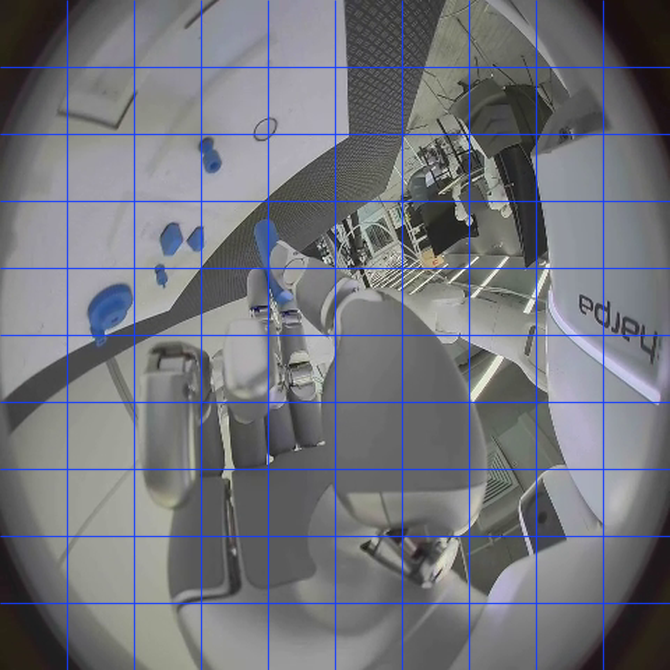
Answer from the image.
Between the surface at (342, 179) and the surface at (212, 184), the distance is 25.8 cm.
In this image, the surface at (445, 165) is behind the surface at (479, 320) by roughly 145.2 cm.
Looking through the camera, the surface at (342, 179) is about 31.6 cm away.
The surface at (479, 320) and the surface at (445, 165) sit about 256.4 cm from each other.
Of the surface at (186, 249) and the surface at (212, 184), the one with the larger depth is the surface at (186, 249).
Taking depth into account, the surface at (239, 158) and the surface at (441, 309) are 43.5 cm apart.
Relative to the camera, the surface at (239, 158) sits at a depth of 13.1 cm.
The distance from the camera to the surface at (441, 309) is 38.6 cm.
